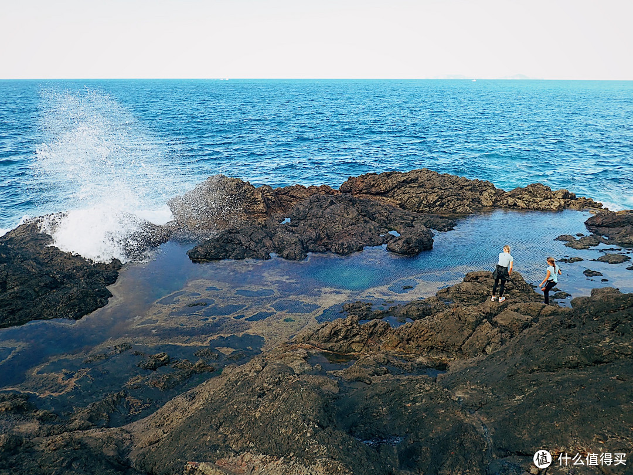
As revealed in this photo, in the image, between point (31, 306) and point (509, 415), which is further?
point (31, 306)

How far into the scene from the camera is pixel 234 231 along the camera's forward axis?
57.1 ft

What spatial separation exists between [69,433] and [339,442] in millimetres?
4583

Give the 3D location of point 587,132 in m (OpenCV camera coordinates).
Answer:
(32.24, -12.44, 48.06)

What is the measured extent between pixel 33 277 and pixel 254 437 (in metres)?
11.5

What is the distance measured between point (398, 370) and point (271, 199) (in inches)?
586

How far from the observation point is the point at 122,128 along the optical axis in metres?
44.2

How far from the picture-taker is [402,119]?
203 ft

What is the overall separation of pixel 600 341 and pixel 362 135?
42.6 metres

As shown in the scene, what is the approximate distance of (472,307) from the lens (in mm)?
10125

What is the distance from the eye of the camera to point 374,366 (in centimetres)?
840

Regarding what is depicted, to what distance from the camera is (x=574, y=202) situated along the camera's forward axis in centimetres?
2252

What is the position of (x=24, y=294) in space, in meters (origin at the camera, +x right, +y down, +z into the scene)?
(-8.95, 1.75, 12.38)

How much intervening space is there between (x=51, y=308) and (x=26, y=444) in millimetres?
7291

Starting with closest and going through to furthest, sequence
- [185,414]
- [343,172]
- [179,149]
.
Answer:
[185,414]
[343,172]
[179,149]

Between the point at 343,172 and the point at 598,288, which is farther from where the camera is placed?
the point at 343,172

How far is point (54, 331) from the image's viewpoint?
37.1 ft

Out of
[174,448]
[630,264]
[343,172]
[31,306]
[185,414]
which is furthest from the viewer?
[343,172]

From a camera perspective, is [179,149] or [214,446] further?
[179,149]

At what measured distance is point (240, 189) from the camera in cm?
2131

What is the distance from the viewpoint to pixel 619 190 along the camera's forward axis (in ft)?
87.5

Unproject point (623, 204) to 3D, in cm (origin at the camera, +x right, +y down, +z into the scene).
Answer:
(1818, -192, 2389)

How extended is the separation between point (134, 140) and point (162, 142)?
254cm
